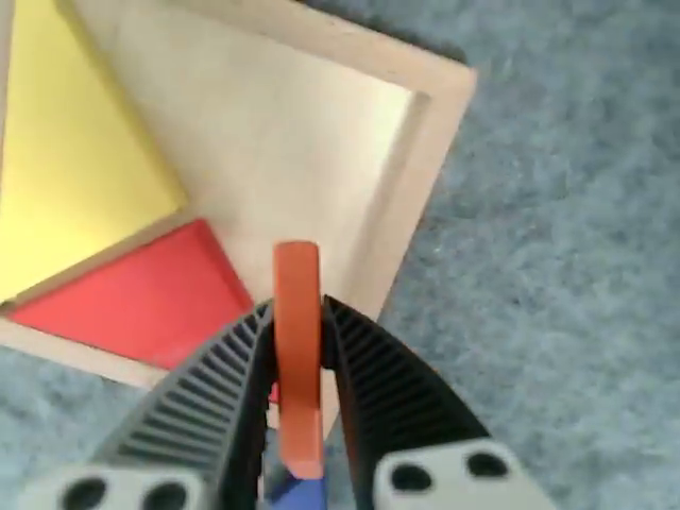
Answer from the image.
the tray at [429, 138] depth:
12 centimetres
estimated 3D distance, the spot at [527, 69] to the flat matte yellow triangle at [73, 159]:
12 centimetres
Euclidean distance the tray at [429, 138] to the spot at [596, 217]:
5 centimetres
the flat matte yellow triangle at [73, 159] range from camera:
12 centimetres
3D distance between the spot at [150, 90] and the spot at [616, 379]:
16 centimetres
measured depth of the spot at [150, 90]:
12 centimetres
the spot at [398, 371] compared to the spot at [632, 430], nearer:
The spot at [398, 371]
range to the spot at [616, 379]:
15 centimetres
